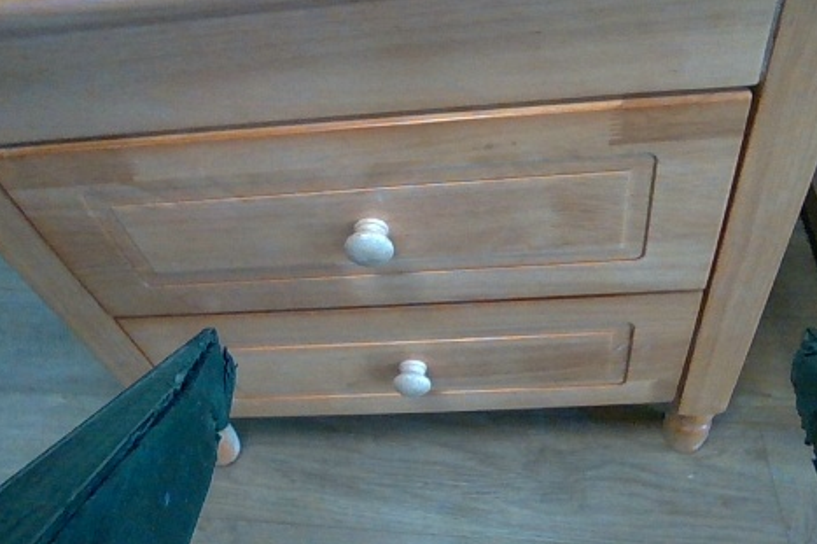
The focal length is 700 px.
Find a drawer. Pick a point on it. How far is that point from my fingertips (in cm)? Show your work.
Where the fingertips would meet: at (492, 346), depth ≈ 10.0 cm
Drawer: at (574, 198), depth ≈ 35.3 cm
Forward = object depth - fingertip depth = 35.3 - 10.0 = 25.3 cm
Right of the fingertips ≈ 6.1 cm
Down from the fingertips ≈ -1.8 cm
Total distance = √(forward² + right² + down²) = √(25.3² + 6.1² + (-1.8)²) = 26.1 cm
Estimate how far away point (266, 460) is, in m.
0.64
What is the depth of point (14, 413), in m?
0.71
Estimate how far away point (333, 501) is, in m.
0.61
